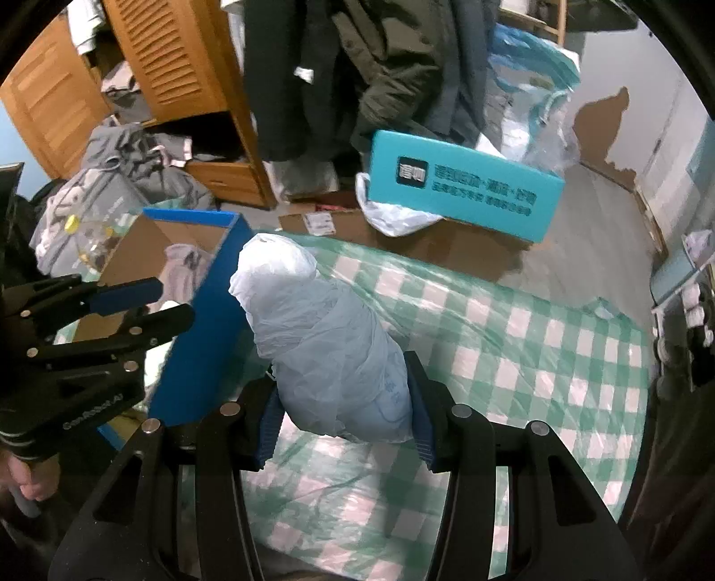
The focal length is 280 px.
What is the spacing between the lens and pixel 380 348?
0.314 ft

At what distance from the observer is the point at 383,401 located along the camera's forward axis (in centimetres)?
9.1

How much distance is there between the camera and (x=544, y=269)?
0.726 metres

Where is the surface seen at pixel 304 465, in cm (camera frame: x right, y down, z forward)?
(-4.5, 19.3, 25.5)

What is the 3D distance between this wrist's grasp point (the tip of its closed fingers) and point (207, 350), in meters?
0.212

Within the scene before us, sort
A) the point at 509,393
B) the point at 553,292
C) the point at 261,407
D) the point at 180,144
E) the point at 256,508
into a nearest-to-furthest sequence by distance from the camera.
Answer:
the point at 261,407
the point at 256,508
the point at 509,393
the point at 553,292
the point at 180,144

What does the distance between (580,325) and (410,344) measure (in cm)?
24.8

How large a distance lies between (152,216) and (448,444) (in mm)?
469

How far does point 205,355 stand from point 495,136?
0.533 metres

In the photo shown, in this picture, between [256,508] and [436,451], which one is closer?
[436,451]

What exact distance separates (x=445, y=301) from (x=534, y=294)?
1.878 ft

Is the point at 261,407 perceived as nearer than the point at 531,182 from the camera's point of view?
Yes

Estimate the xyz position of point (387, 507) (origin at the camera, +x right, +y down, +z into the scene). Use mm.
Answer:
(45, 236, 227)

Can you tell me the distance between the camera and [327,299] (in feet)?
0.309

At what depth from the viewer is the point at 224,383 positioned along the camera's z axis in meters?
0.301

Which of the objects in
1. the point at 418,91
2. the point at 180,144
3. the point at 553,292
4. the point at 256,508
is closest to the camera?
the point at 256,508

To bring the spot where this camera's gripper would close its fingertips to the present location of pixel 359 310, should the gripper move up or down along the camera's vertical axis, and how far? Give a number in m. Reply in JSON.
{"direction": "up", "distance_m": 0.029}

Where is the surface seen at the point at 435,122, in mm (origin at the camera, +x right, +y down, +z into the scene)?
(151, -283, 390)

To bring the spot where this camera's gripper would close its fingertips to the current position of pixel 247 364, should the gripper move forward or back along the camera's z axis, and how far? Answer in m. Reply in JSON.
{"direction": "forward", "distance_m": 0.180}

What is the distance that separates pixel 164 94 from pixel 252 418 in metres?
0.957

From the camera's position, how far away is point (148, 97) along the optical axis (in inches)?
22.00

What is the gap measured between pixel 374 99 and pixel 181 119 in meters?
0.920

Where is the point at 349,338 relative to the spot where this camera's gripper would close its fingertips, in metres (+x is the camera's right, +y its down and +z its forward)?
(0.000, -0.020, -0.038)

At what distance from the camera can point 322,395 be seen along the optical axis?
89 mm

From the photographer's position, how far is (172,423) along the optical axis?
21.8 centimetres

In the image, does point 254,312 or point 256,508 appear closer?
point 254,312

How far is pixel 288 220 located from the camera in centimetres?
71.7
